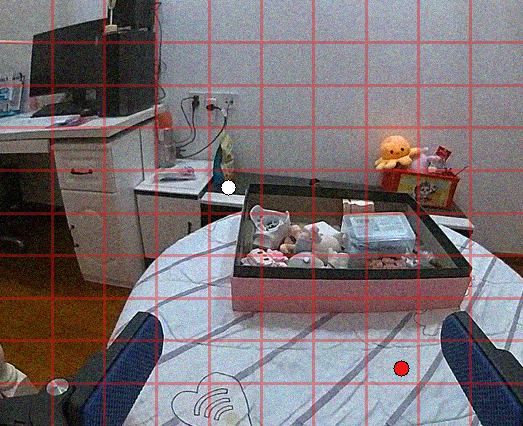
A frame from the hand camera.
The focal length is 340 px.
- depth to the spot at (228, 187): 4.9 feet
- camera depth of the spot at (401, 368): 0.9 feet
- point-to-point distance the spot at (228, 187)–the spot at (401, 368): 4.2 feet
